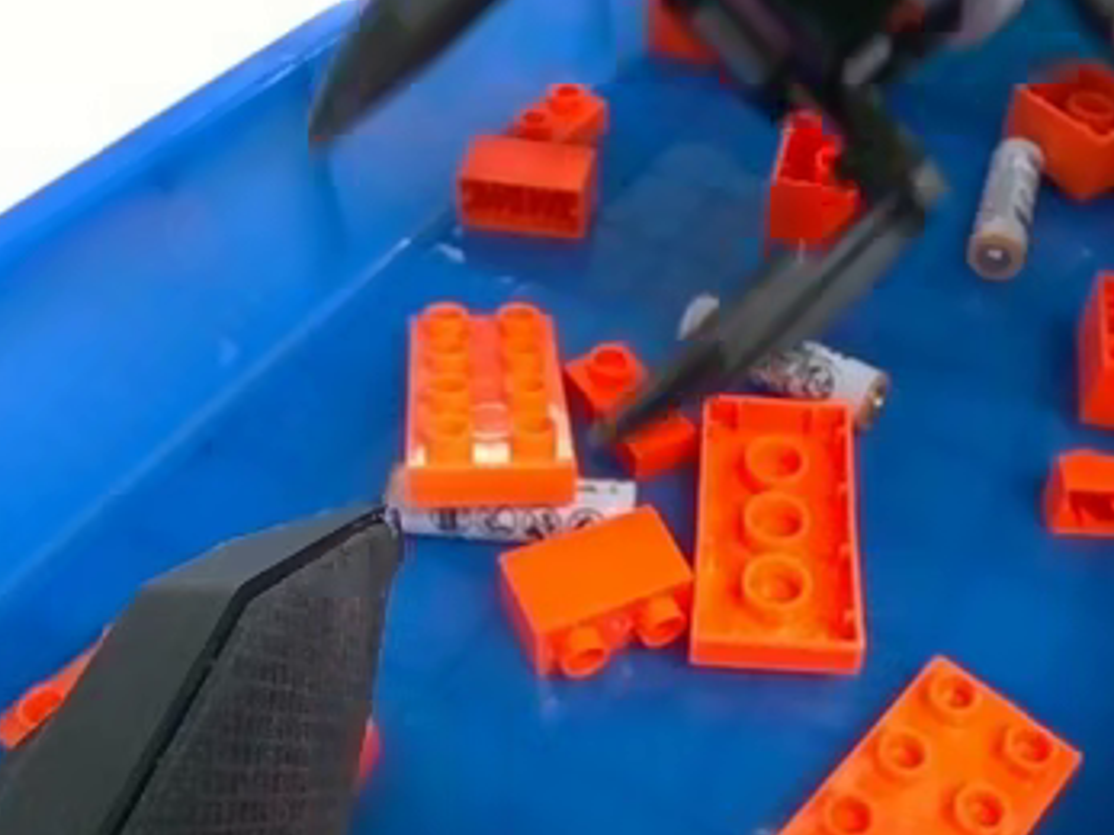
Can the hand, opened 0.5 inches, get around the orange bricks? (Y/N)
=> N
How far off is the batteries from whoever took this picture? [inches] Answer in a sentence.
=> As far as I can tell, the batteries are 11.6 inches from the camera.
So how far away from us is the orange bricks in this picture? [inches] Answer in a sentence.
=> The distance from the camera to the orange bricks is 9.1 inches.
